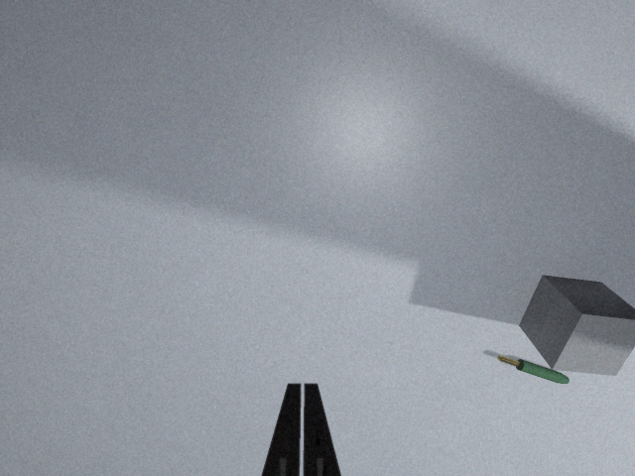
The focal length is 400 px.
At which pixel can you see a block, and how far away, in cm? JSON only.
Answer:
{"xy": [579, 325], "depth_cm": 22.0}

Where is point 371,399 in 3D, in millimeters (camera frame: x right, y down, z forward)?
(41, 122, 298)

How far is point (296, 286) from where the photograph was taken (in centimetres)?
25.2

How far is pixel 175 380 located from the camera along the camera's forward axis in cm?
28.4

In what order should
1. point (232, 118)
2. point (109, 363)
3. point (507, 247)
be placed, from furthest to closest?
point (109, 363) → point (507, 247) → point (232, 118)

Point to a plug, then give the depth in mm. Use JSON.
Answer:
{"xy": [536, 370], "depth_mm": 280}

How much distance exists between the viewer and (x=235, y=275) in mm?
247

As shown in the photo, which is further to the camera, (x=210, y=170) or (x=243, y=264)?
(x=243, y=264)

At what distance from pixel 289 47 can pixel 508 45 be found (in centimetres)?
10.7

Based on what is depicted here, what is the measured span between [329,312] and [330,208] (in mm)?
74

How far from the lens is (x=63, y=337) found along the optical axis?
0.869 ft

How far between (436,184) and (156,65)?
159 mm

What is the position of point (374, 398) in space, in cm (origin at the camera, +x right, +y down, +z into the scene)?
(4.3, 12.1, 29.8)

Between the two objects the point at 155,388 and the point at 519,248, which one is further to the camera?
the point at 155,388

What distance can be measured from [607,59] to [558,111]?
1.23 inches

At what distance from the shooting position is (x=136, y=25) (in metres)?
0.19

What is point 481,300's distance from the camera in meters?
0.26

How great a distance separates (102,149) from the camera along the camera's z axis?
0.21m

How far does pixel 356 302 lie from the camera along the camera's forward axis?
259 mm
